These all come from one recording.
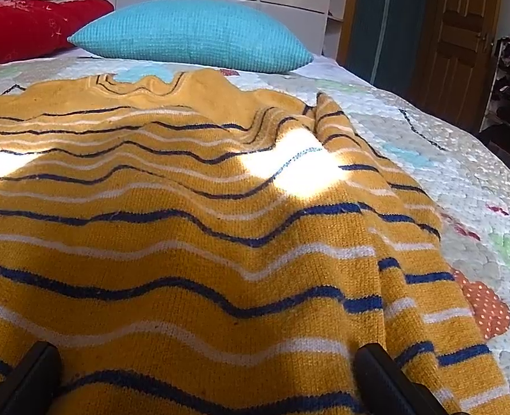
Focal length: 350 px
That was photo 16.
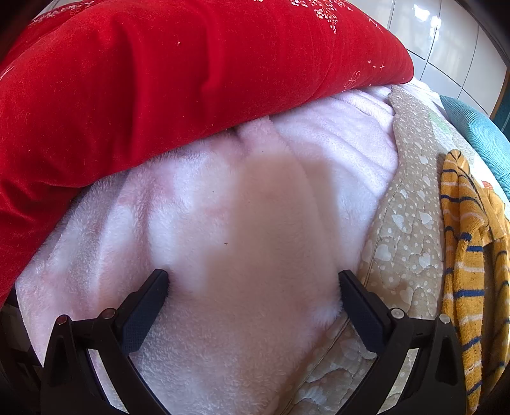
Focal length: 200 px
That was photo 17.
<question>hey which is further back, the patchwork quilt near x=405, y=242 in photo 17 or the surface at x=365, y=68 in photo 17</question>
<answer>the surface at x=365, y=68 in photo 17</answer>
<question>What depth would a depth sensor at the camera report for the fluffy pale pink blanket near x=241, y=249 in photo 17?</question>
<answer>10.6 cm</answer>
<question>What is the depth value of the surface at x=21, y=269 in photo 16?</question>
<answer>11.6 cm</answer>
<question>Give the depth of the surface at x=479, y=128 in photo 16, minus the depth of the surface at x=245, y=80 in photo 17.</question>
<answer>194.6 cm</answer>
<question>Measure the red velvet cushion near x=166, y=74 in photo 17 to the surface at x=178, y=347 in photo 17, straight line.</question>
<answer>13.4 cm</answer>
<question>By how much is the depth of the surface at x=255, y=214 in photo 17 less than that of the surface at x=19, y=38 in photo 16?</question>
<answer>49.6 cm</answer>
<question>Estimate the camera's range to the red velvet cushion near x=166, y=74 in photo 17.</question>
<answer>7.1 cm</answer>
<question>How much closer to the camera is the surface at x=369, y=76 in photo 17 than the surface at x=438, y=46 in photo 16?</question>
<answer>231.5 cm</answer>
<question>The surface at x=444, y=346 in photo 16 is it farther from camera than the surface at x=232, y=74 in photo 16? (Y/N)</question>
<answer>N</answer>
